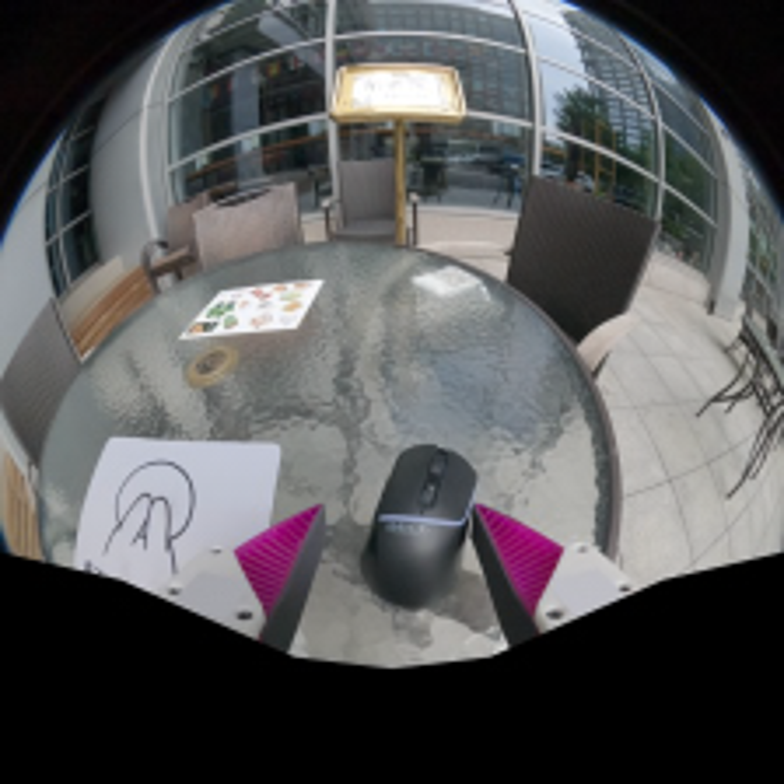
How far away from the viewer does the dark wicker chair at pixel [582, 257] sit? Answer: 77.9 cm
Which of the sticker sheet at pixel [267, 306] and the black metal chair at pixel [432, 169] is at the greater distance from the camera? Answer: the black metal chair
